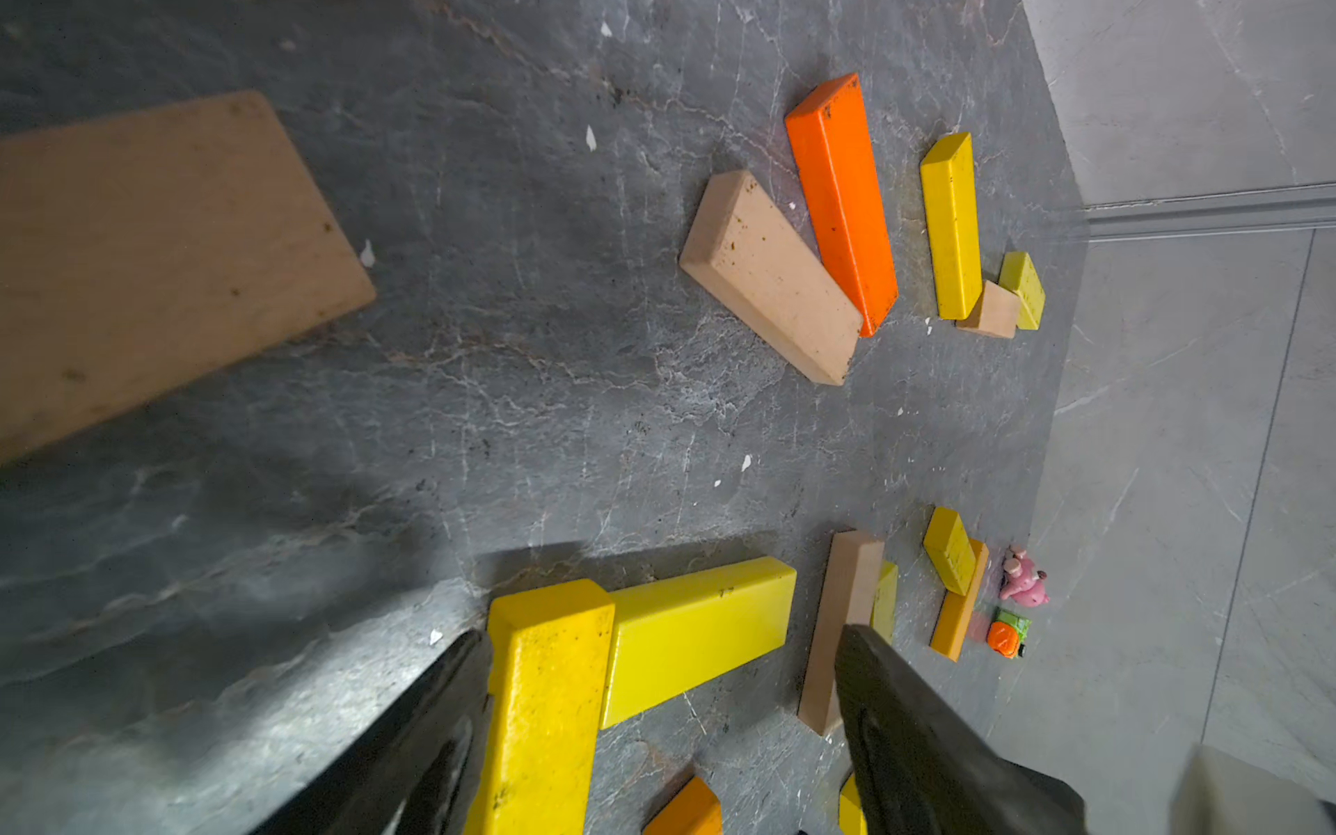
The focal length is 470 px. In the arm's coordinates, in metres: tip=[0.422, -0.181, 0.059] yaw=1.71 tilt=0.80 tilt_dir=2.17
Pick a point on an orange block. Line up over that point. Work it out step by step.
Orange block: pixel (828, 123)
Going straight down, the gripper lands at: (587, 602)
Gap right in the image ~ 0.093 m
Gap up in the image ~ 0.126 m
Image right, in the arm's axes = (cos(yaw), sin(yaw)) = (cos(1.71), sin(1.71)) = (-0.139, 0.990)
Image up, in the arm's axes = (-sin(yaw), cos(yaw)) = (-0.990, -0.139)
Move = gap right * image right + gap up * image up = 0.093 * (-0.139, 0.990) + 0.126 * (-0.990, -0.139) = (-0.138, 0.075) m
Goal = tip + move = (0.422, -0.181) + (-0.138, 0.075) = (0.284, -0.106) m
Distance to move = sqrt((-0.138)**2 + 0.075**2) = 0.157 m
Already lined up (within 0.02 m)? 0.157 >= 0.02, so no
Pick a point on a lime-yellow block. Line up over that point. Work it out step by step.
Lime-yellow block: pixel (1018, 280)
Going straight down, the gripper lands at: (587, 602)
Gap right in the image ~ 0.365 m
Gap up in the image ~ 0.093 m
Image right, in the arm's axes = (cos(yaw), sin(yaw)) = (cos(1.71), sin(1.71)) = (-0.139, 0.990)
Image up, in the arm's axes = (-sin(yaw), cos(yaw)) = (-0.990, -0.139)
Move = gap right * image right + gap up * image up = 0.365 * (-0.139, 0.990) + 0.093 * (-0.990, -0.139) = (-0.143, 0.348) m
Goal = tip + move = (0.422, -0.181) + (-0.143, 0.348) = (0.279, 0.167) m
Distance to move = sqrt((-0.143)**2 + 0.348**2) = 0.376 m
Already lined up (within 0.02 m)? 0.376 >= 0.02, so no
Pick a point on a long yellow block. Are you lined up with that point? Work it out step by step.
Long yellow block: pixel (948, 163)
Going straight down, the gripper lands at: (587, 602)
Gap right in the image ~ 0.204 m
Gap up in the image ~ 0.136 m
Image right, in the arm's axes = (cos(yaw), sin(yaw)) = (cos(1.71), sin(1.71)) = (-0.139, 0.990)
Image up, in the arm's axes = (-sin(yaw), cos(yaw)) = (-0.990, -0.139)
Move = gap right * image right + gap up * image up = 0.204 * (-0.139, 0.990) + 0.136 * (-0.990, -0.139) = (-0.163, 0.183) m
Goal = tip + move = (0.422, -0.181) + (-0.163, 0.183) = (0.259, 0.002) m
Distance to move = sqrt((-0.163)**2 + 0.183**2) = 0.245 m
Lined up (within 0.02 m)? 0.245 >= 0.02, so no
